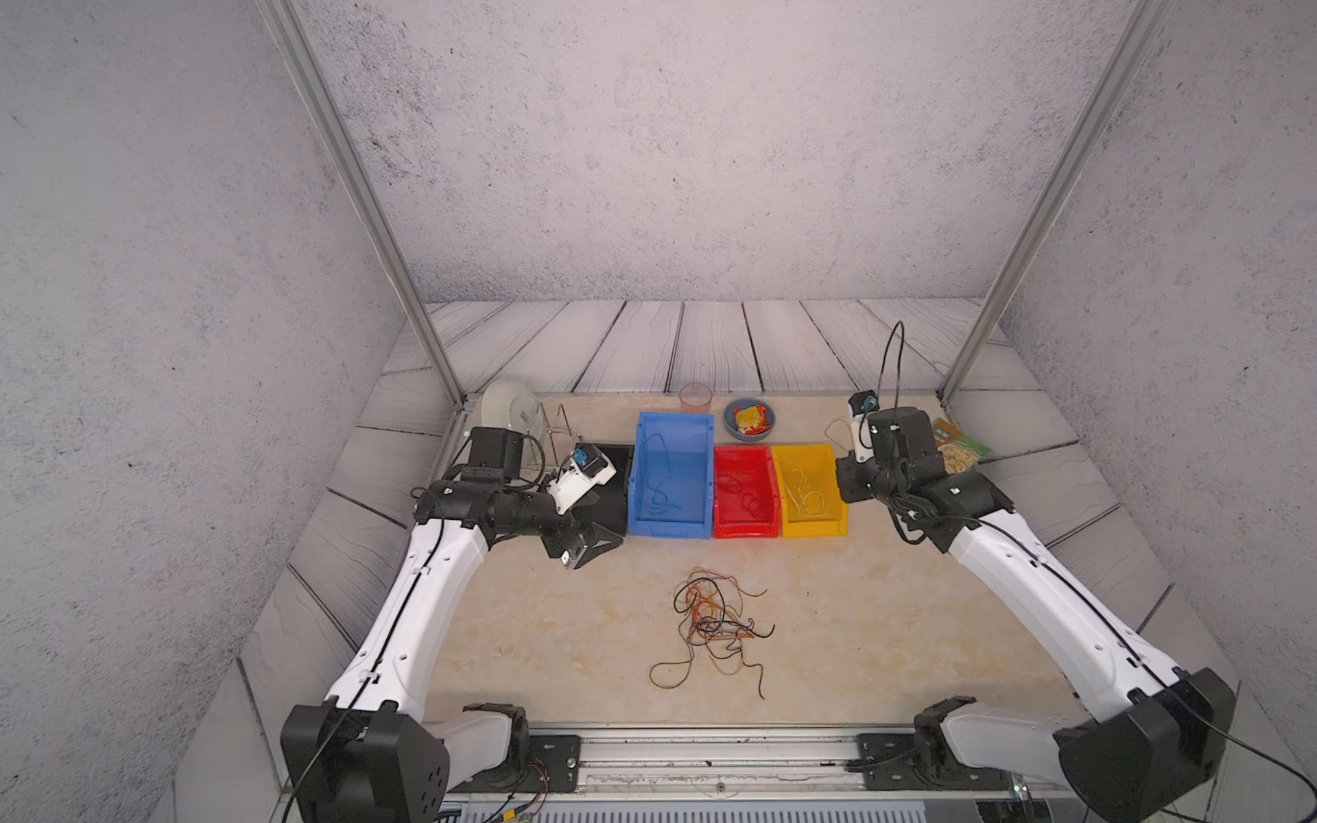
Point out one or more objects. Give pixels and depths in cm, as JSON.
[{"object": "blue cable", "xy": [667, 456], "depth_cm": 110.9}, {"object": "tangled cable bundle", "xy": [708, 603], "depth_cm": 88.2}, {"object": "pink plastic cup", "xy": [698, 399], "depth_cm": 115.3}, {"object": "blue bowl", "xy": [741, 403], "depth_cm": 116.8}, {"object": "aluminium front rail", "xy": [793, 765], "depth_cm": 75.6}, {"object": "red yellow snack packet", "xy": [754, 420], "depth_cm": 113.6}]
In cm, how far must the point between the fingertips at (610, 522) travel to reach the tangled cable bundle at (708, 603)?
25.6
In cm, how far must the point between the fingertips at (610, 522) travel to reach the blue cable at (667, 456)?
37.3
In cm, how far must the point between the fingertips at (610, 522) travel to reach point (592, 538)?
9.8
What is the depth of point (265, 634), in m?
0.684
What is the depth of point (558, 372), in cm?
122.6
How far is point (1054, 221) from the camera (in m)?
0.918
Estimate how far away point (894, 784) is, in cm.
72.2
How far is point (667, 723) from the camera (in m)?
0.788
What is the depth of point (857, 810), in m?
0.709
